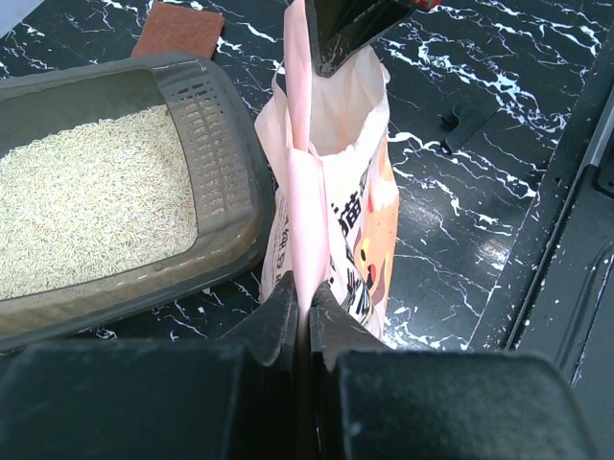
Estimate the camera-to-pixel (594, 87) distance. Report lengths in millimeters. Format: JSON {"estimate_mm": 499}
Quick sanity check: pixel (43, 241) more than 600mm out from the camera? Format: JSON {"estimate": false}
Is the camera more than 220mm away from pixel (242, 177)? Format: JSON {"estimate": true}
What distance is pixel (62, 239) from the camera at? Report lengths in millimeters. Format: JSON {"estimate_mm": 391}
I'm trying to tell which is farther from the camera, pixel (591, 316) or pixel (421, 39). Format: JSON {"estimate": "pixel (421, 39)"}
